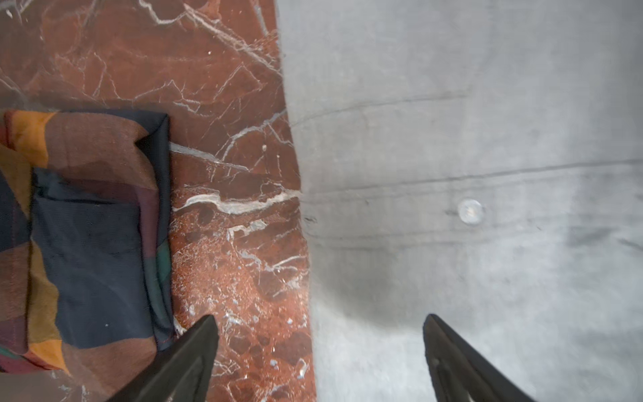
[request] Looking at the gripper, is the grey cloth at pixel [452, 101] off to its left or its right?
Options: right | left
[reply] right
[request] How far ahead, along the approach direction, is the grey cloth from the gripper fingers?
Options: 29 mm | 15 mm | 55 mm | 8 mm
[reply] 55 mm
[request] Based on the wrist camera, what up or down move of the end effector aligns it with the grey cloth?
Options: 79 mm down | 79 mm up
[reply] 79 mm up
